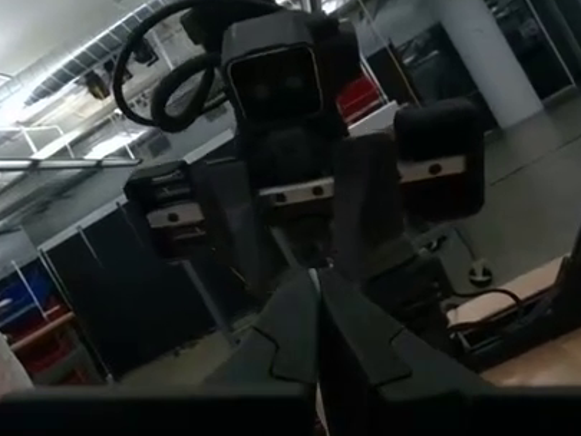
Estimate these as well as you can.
Seen from the camera, which is farther off, pixel (0, 377) or pixel (537, 48)?
Pixel (537, 48).

Camera-wise, pixel (389, 230) or pixel (86, 274), which is closer?
Pixel (389, 230).

For this image, determine the depth of pixel (169, 27). Answer in millimetres. No need to be exact.
3982 millimeters.

